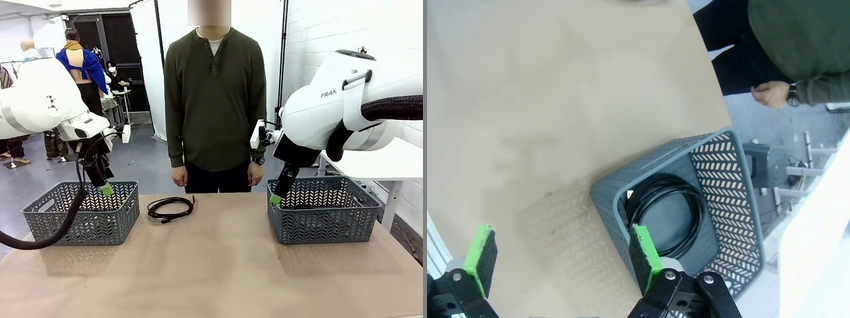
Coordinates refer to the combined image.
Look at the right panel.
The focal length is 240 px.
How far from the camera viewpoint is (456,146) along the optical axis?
0.320m

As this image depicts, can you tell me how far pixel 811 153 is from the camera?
1.744 metres

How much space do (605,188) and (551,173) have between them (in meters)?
0.107

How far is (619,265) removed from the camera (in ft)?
1.185

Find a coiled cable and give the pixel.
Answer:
(666, 217)

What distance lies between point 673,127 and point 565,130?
0.548ft

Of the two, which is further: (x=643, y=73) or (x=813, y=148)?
(x=813, y=148)

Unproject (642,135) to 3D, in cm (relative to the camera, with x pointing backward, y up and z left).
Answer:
(-37.0, 3.7, -0.6)

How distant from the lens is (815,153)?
1.744 meters

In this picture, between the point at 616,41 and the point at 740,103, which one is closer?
the point at 616,41

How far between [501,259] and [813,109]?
2.362m

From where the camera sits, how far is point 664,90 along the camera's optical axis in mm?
373

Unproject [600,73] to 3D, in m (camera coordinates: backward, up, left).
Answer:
(-0.372, 0.136, 0.060)

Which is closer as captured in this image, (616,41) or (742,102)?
(616,41)

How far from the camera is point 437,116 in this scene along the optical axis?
0.991 ft

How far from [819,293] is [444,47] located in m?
1.178

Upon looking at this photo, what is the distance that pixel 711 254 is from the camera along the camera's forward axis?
44.5 centimetres

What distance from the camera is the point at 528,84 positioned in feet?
1.207
